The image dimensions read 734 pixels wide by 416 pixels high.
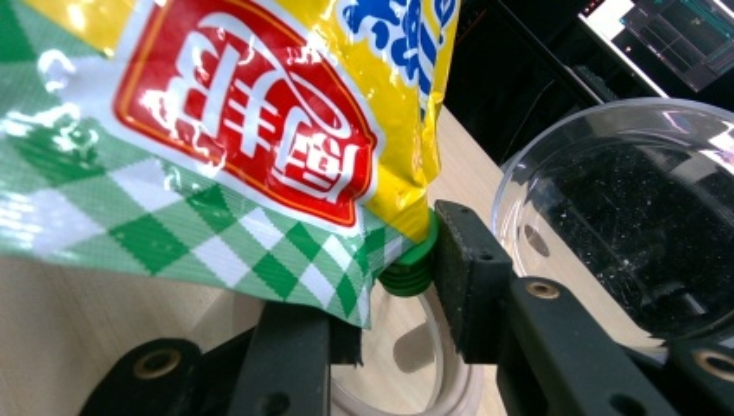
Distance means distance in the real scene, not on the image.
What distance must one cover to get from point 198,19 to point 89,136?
0.071ft

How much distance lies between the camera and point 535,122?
1918 mm

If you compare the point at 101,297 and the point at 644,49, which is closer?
the point at 101,297

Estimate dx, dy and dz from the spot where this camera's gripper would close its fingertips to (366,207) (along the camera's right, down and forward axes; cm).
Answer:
(-0.9, -0.7, -3.2)

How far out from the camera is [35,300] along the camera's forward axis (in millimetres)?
136

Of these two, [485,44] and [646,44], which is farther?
[485,44]

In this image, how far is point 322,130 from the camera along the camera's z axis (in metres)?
0.067

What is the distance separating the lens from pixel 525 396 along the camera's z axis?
6.7 centimetres

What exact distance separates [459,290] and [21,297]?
15.5cm

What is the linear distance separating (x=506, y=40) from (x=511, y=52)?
0.087 m

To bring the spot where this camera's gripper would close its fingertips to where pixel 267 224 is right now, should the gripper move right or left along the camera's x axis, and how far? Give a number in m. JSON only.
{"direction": "left", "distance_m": 0.025}

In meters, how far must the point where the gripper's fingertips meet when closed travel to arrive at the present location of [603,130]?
0.082

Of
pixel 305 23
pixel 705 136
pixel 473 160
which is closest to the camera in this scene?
pixel 305 23

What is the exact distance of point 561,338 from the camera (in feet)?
0.199

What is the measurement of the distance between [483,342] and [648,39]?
191.4 centimetres

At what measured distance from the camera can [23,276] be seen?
13.9 centimetres

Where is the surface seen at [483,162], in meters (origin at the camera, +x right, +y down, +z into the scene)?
(0.164, -0.064, 0.527)

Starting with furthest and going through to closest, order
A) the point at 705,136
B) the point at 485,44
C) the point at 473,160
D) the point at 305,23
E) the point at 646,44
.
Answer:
the point at 485,44, the point at 646,44, the point at 473,160, the point at 705,136, the point at 305,23

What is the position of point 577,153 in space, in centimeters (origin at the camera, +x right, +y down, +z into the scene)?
(7.7, -2.0, 13.7)

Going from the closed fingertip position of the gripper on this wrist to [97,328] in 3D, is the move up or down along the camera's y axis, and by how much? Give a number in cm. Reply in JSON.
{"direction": "down", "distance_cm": 4.0}

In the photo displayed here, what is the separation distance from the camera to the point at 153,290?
163mm

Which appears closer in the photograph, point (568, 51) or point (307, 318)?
point (307, 318)

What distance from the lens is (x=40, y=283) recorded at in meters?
0.141

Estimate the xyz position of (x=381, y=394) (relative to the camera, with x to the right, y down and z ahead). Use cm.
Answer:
(0.8, 9.9, 20.0)

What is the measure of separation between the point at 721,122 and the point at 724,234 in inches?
1.34

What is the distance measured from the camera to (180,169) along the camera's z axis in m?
0.050
